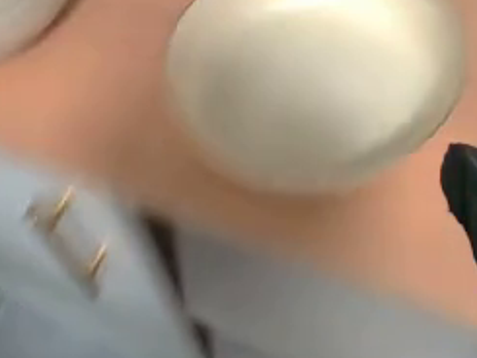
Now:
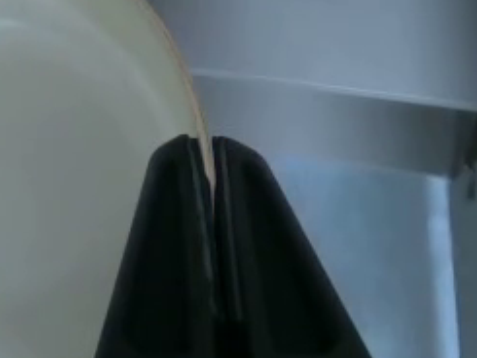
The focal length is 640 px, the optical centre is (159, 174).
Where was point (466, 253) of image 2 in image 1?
out of view
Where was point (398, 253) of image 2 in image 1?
out of view
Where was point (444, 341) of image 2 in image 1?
out of view
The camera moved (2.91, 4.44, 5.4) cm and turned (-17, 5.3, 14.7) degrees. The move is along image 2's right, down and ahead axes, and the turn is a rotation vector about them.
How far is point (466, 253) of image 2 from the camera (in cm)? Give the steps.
In image 1: out of view, so can't triangulate
Depth ~ 70.3 cm
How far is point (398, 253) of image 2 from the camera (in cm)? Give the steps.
In image 1: out of view, so can't triangulate
Depth ~ 90.2 cm
